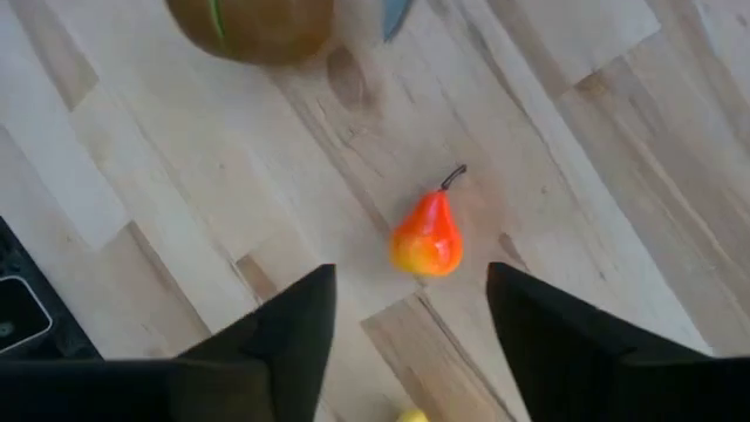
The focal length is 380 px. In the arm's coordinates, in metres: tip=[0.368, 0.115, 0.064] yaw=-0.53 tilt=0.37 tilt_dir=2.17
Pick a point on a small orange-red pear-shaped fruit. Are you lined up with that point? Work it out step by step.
Small orange-red pear-shaped fruit: at (425, 239)
Going straight down, the gripper lands at: (453, 230)
Offset right in the image ~ -0.011 m
Offset up in the image ~ -0.004 m
Image right, in the arm's axes = (cos(yaw), sin(yaw)) = (cos(-0.53), sin(-0.53)) = (0.863, -0.506)
Image up, in the arm's axes = (-sin(yaw), cos(yaw)) = (0.506, 0.863)
Move = offset right * image right + offset up * image up = -0.011 * (0.863, -0.506) + (-0.004) * (0.506, 0.863) = (-0.012, 0.002) m
New position = tip + move = (0.368, 0.115) + (-0.012, 0.002) = (0.356, 0.117) m
Length of the move = sqrt((-0.012)**2 + 0.002**2) = 0.012 m
Lined up (within 0.02 m)? 0.012 < 0.02, so yes
